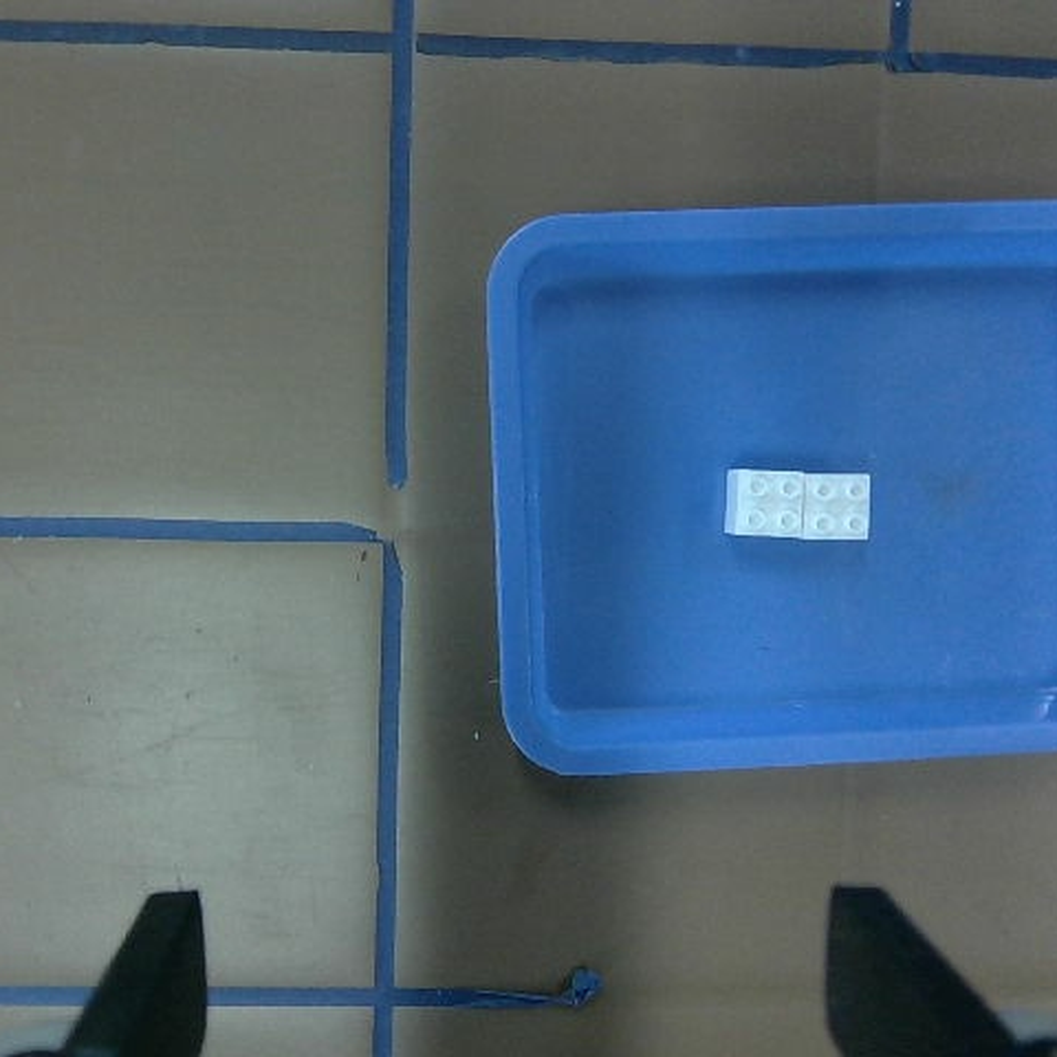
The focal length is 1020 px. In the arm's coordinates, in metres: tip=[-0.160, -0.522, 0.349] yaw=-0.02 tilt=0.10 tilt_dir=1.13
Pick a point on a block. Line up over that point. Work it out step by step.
Block: pixel (760, 496)
Going straight down, the gripper lands at: (443, 634)
Offset right in the picture ~ 0.156 m
Offset up in the picture ~ 0.066 m
Picture right, in the arm's axes = (cos(yaw), sin(yaw)) = (cos(-0.02), sin(-0.02)) = (1.000, -0.020)
Picture up, in the arm's axes = (-sin(yaw), cos(yaw)) = (0.020, 1.000)
Move = offset right * picture right + offset up * picture up = 0.156 * (1.000, -0.020) + 0.066 * (0.020, 1.000) = (0.157, 0.063) m
Target = tip + move = (-0.160, -0.522) + (0.157, 0.063) = (-0.003, -0.459) m
Length of the move = sqrt(0.157**2 + 0.063**2) = 0.169 m
Lined up to begin with (within 0.02 m)? 0.169 >= 0.02, so no
